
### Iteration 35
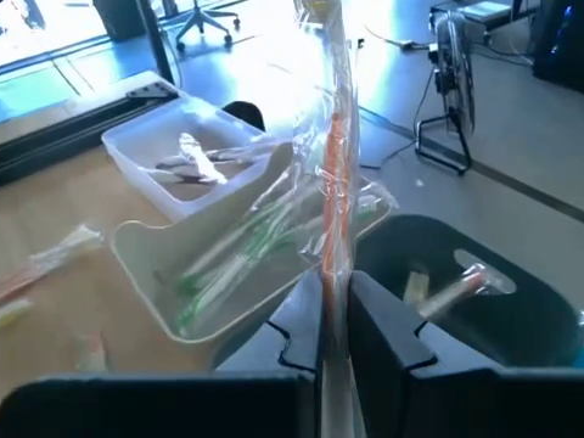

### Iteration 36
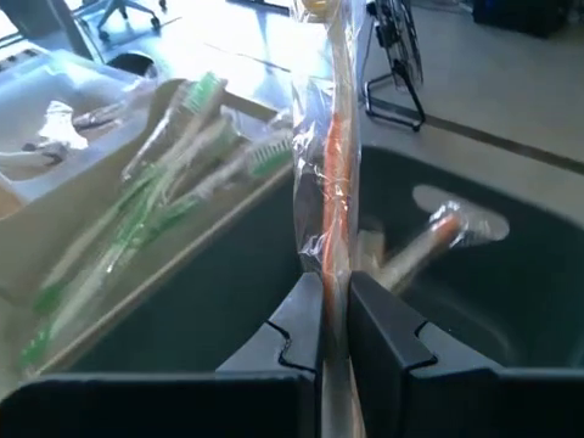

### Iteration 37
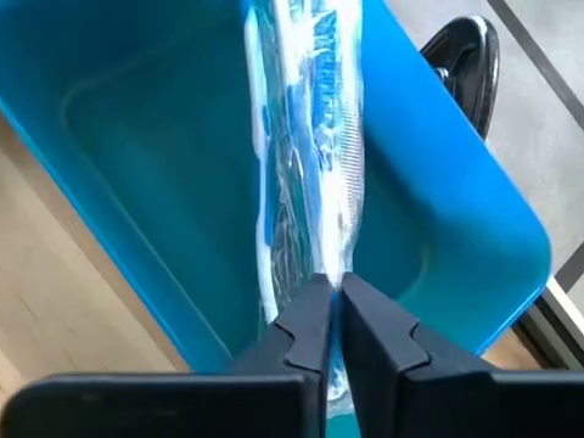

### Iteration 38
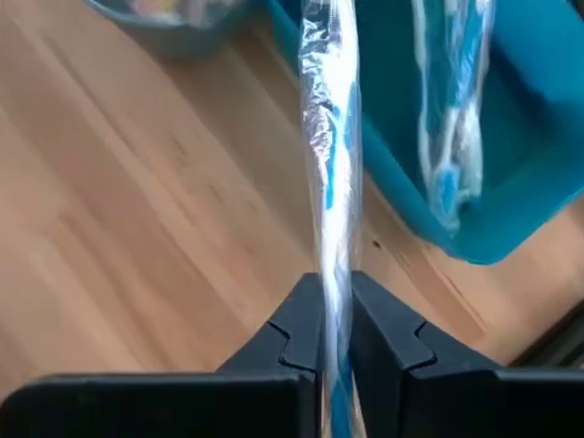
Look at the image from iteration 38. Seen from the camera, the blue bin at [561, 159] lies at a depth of 23 cm.

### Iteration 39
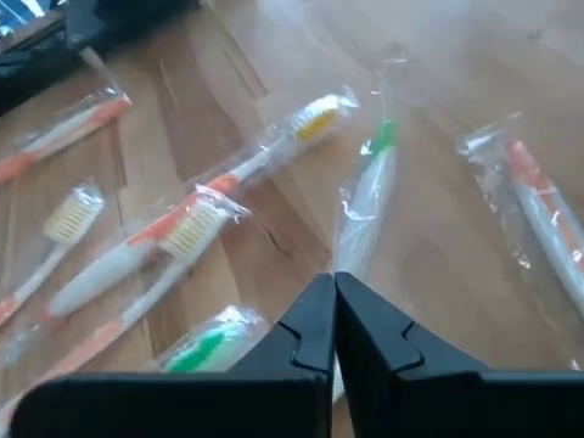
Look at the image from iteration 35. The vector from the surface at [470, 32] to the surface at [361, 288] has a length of 306 cm.
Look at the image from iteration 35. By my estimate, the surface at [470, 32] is 262 cm from the camera.

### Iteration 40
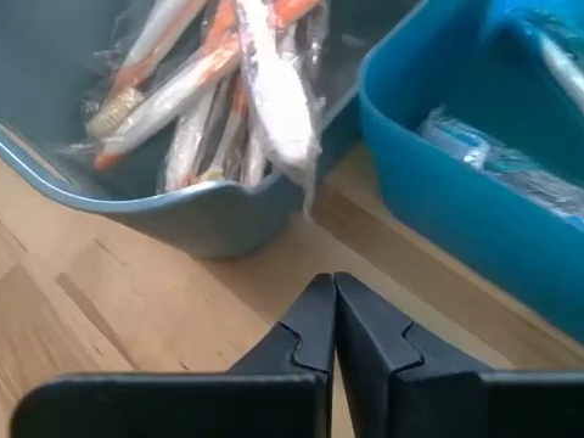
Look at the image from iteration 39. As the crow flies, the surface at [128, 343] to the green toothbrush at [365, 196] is 12 cm.
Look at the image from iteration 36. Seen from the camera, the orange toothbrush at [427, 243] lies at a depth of 18 cm.
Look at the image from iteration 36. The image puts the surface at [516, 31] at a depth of 222 cm.
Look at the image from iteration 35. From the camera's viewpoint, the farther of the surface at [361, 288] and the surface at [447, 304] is the surface at [447, 304].
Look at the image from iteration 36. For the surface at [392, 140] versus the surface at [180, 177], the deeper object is the surface at [392, 140].
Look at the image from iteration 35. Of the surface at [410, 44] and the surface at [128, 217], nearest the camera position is the surface at [128, 217].
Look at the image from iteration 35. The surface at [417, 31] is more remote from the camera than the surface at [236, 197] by 256 cm.
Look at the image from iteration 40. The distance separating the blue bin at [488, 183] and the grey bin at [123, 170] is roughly 14 cm.
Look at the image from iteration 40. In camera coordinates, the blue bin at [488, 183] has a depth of 10 cm.
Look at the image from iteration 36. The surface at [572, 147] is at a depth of 151 cm.
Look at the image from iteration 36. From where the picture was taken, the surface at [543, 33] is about 215 cm away.
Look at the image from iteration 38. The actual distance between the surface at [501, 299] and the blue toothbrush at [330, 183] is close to 21 cm.
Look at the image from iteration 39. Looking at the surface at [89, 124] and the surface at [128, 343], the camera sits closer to the surface at [128, 343].
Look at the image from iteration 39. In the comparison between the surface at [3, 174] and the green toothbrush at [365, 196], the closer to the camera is the green toothbrush at [365, 196].
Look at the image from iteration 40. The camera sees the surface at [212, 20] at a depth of 16 cm.
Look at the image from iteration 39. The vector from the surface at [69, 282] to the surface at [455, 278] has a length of 17 cm.
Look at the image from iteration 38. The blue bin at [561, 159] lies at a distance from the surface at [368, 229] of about 12 cm.
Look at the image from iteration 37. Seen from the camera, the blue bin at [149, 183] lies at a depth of 17 cm.
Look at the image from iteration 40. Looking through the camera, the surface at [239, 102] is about 17 cm away.
